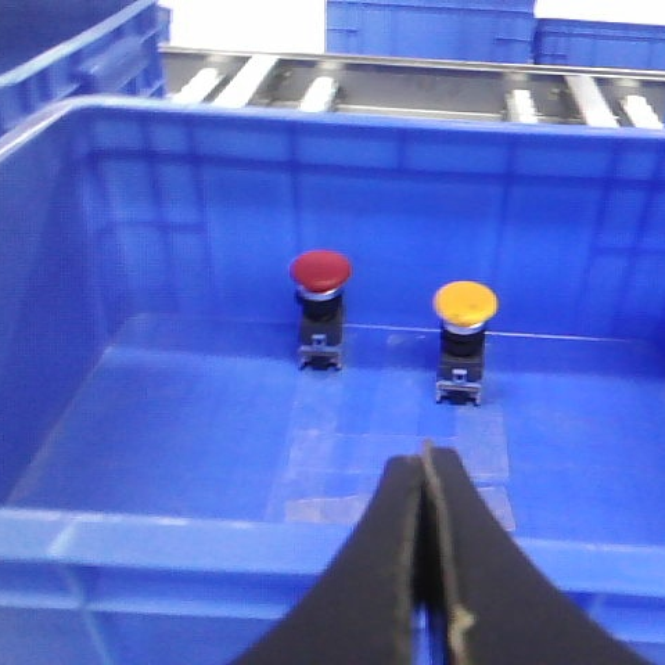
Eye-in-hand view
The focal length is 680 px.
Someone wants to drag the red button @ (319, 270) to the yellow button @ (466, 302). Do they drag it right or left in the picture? right
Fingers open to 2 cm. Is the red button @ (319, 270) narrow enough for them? no
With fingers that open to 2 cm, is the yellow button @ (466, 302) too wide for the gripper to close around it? yes
